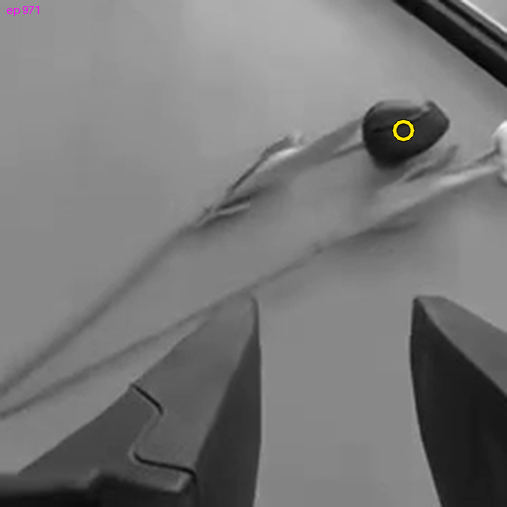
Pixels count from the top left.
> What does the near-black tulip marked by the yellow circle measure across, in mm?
45 millimeters
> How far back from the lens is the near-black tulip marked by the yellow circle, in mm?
392 millimeters
